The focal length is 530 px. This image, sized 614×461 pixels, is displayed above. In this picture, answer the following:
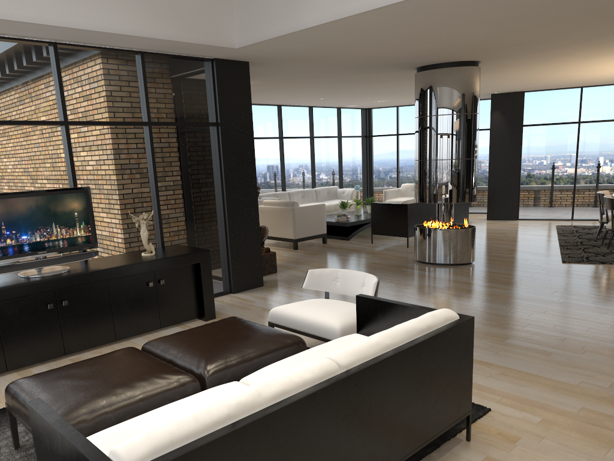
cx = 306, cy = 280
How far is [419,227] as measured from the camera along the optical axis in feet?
25.4

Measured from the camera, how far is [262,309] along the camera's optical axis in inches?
230

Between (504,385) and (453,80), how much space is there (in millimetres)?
4733

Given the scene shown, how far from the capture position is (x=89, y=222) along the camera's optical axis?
4.82 metres

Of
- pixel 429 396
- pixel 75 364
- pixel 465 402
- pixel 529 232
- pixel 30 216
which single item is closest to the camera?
pixel 429 396

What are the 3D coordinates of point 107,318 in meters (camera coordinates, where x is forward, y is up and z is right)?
(4.84, -0.34, -1.83)

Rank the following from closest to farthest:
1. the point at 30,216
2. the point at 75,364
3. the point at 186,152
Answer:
the point at 75,364 → the point at 30,216 → the point at 186,152

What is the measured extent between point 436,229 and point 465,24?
10.4 ft

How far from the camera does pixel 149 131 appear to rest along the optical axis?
5561 millimetres

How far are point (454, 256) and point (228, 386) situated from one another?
5500mm

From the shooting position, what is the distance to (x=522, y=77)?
8852mm

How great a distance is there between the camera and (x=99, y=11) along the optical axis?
4.48 meters

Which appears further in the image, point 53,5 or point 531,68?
point 531,68

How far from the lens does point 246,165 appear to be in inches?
253

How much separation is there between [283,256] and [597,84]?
7255mm

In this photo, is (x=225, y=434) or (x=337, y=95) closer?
(x=225, y=434)

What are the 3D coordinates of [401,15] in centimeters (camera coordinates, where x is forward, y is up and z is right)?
(444, 222, 79)

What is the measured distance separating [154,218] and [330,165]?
8068mm

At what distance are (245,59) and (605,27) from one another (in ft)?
12.4

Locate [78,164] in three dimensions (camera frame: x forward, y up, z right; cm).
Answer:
(516, 114, -222)

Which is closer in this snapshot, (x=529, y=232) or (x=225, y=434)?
(x=225, y=434)

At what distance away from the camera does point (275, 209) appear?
31.4 ft

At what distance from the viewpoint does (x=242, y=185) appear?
6.44 metres
